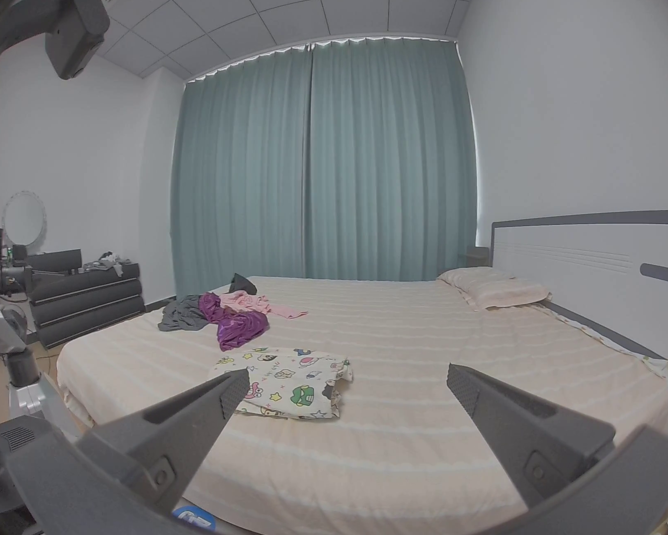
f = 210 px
* **larger camera distance the spot at pixel (369, 378) or the spot at pixel (271, 219):** spot at pixel (271, 219)
* **the spot at pixel (433, 200) distance from the spot at pixel (200, 163) (feet):** 8.1
* **the spot at pixel (200, 163) distance to camera (feet):** 6.7
* **further back: the spot at pixel (170, 194) or the spot at pixel (433, 200):** spot at pixel (170, 194)
* **the spot at pixel (255, 248) distance to camera (feet):** 6.7
* **distance from camera to the spot at pixel (316, 237) (feet):** 6.3
